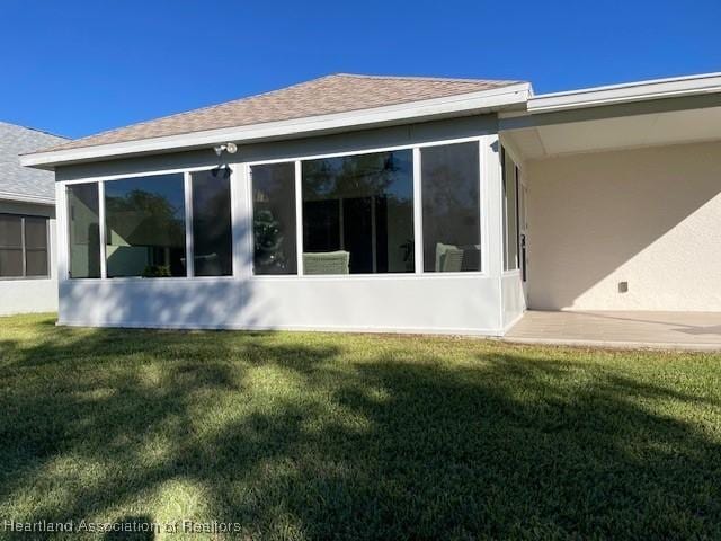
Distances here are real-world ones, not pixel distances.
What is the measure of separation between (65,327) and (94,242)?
1.48 meters

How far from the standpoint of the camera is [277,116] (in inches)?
289

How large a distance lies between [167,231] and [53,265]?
20.4ft

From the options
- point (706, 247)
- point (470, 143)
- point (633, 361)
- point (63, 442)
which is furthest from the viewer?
point (706, 247)

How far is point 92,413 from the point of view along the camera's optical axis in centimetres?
377

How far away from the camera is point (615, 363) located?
489 cm

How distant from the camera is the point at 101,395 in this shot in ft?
13.9

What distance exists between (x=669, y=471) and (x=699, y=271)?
7047mm

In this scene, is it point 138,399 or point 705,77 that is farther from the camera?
point 705,77

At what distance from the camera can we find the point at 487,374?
4.56 metres

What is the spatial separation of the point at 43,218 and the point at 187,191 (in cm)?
638

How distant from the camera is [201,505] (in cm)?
239

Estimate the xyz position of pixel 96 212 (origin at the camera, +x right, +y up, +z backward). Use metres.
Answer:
(-4.40, 0.97, -8.65)

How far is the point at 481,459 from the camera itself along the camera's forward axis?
110 inches

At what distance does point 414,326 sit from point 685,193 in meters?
5.15

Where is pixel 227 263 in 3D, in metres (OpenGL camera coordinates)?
(-2.02, 0.11, -7.85)

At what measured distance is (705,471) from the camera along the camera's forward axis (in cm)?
258

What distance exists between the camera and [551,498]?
2344 mm

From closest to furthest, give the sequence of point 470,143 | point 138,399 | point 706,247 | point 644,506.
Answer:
point 644,506 → point 138,399 → point 470,143 → point 706,247

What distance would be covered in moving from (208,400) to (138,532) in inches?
72.2

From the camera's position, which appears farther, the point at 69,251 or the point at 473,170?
the point at 69,251

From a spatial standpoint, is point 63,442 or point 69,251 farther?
point 69,251

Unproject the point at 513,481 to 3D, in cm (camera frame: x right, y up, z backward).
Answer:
(74, -103, -252)
